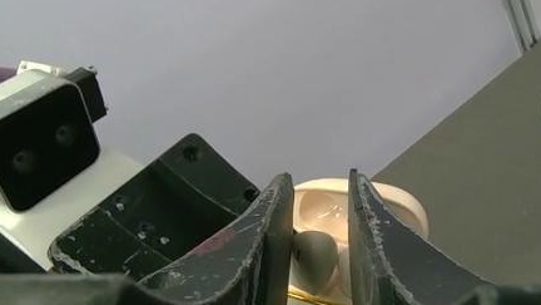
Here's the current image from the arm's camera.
| jaw tip to the pale earbud @ [313, 264] distance | 0.024 metres. |
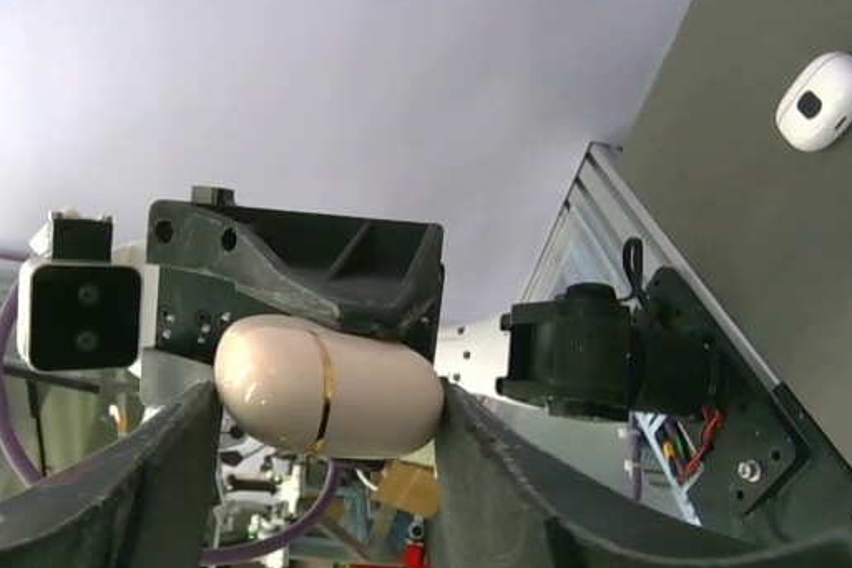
| jaw tip to the glossy cream gold-rimmed charging case @ [304, 386] distance | 0.032 metres. |
